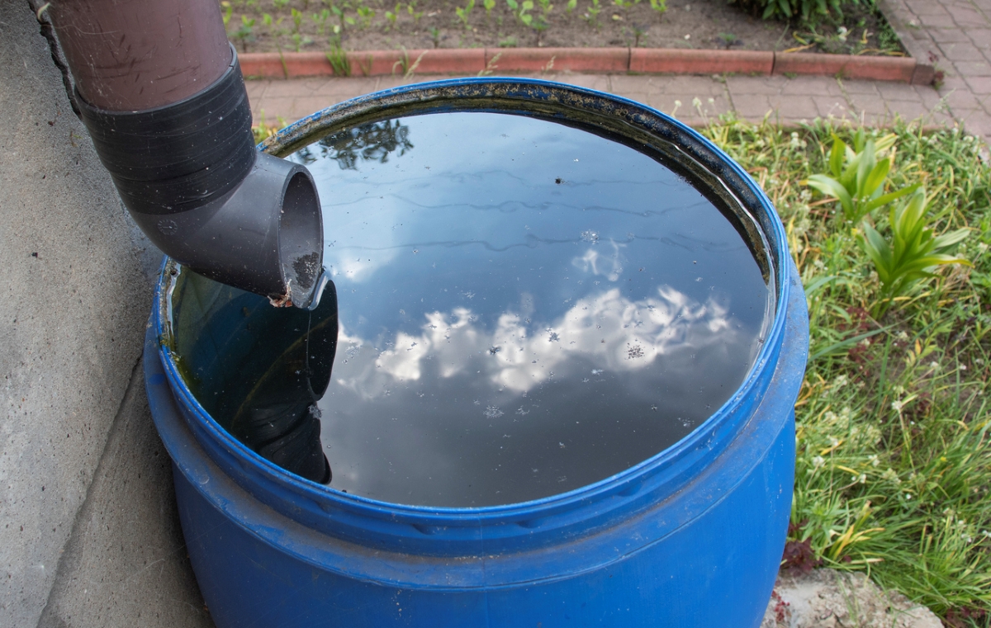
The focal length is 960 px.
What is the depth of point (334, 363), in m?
0.83
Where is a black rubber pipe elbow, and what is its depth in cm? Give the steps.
Position in the image: (215, 191)
Opposite edges: (76, 94), (322, 286)
Apparent span = sqrt((322 - 76)^2 + (286 - 94)^2) = 312 px
Actual span: about 24.0 cm
Distance = focal length * actual span / apparent span = 960 * 24.0 / 312 = 73.8 cm
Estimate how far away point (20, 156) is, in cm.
77.5
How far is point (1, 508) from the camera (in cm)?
72.8
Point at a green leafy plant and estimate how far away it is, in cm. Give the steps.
Position in the image: (908, 250)
Opposite edges: (874, 313), (925, 191)
Apparent span = sqrt((925 - 874)^2 + (313 - 191)^2) = 132 px
Actual span: about 18.0 cm
Distance = focal length * actual span / apparent span = 960 * 18.0 / 132 = 130.9 cm
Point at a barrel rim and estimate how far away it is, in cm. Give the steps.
Position in the image: (544, 508)
Opposite edges: (237, 474), (782, 236)
Apparent span = sqrt((782 - 237)^2 + (474 - 236)^2) = 595 px
Actual span: about 44.3 cm
Distance = focal length * actual span / apparent span = 960 * 44.3 / 595 = 71.5 cm
